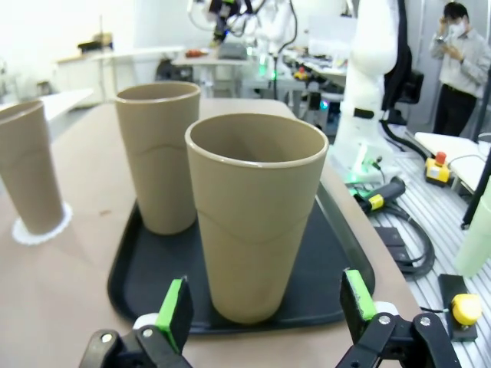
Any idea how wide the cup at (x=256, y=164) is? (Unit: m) Around 0.069 m
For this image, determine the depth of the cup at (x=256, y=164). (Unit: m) Around 0.129 m
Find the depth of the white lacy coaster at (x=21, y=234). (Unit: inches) Around 11.2 in
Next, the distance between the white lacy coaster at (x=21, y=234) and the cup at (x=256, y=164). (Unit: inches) Around 13.9 in
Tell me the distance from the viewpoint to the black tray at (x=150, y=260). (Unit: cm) Around 27.7 cm
